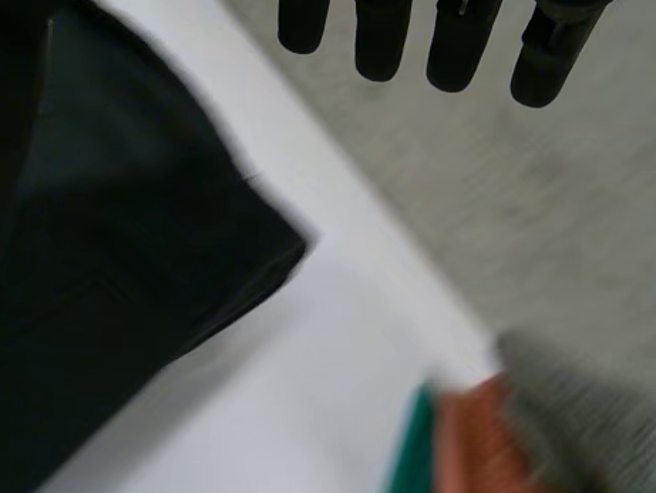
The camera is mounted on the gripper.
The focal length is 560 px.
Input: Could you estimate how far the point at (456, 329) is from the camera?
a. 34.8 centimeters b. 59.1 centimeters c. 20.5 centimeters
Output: b
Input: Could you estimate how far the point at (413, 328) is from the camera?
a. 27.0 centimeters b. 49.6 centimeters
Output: b
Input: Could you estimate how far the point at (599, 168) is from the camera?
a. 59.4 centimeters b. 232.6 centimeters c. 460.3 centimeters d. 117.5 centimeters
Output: a
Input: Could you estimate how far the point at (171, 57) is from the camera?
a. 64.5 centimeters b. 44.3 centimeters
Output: b
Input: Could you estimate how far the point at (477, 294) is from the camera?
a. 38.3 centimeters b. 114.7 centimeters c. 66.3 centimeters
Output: c
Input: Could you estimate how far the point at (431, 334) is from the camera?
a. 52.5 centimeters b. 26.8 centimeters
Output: a
